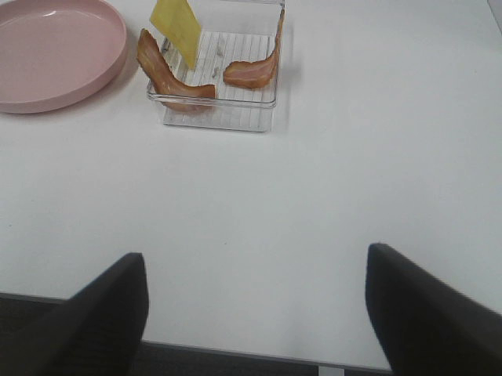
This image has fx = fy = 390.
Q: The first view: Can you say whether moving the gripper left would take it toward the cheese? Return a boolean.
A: true
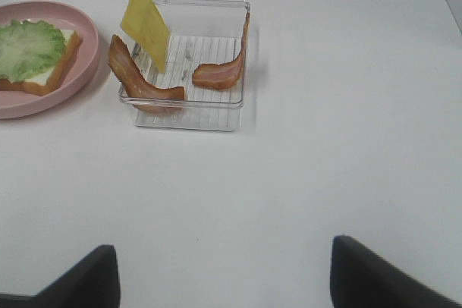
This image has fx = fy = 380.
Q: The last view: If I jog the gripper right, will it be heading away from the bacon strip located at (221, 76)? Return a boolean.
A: false
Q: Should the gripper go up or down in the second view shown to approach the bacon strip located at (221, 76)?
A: up
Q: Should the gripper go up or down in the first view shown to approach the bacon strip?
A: up
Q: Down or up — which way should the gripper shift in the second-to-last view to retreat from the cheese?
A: down
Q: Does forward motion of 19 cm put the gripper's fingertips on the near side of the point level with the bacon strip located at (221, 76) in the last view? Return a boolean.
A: true
